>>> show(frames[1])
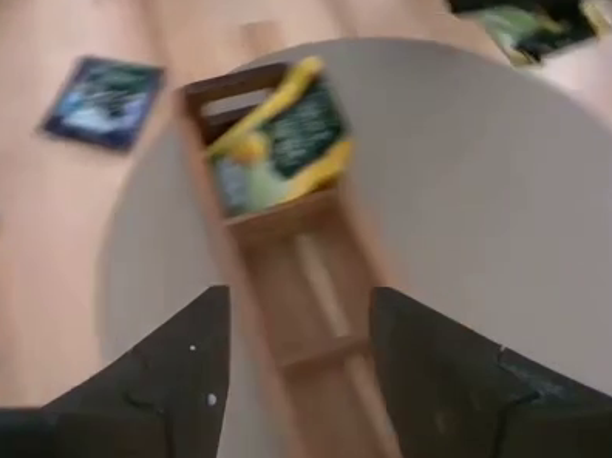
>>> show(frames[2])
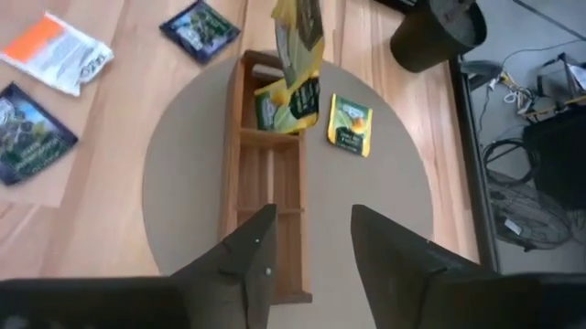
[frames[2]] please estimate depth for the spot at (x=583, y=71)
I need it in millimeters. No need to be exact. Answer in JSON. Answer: {"answer_mm": 2489}
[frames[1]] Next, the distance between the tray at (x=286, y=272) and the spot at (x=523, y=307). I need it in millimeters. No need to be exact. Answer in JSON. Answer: {"answer_mm": 141}
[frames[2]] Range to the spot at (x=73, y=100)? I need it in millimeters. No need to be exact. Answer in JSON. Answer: {"answer_mm": 286}
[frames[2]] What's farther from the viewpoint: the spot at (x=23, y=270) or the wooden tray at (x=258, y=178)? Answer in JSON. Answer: {"answer": "wooden tray at (x=258, y=178)"}
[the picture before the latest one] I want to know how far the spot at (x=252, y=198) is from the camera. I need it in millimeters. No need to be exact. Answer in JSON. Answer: {"answer_mm": 281}
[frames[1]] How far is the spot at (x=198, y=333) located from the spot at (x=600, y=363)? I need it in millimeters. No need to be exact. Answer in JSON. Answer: {"answer_mm": 291}
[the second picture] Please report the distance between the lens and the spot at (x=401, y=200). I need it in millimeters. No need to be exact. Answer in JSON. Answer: {"answer_mm": 411}
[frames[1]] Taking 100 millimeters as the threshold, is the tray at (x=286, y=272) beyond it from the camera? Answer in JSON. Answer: {"answer": true}
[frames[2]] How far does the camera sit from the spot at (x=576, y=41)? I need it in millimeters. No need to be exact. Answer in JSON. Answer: {"answer_mm": 2918}
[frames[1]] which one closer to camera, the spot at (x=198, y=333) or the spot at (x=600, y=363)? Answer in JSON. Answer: {"answer": "spot at (x=198, y=333)"}
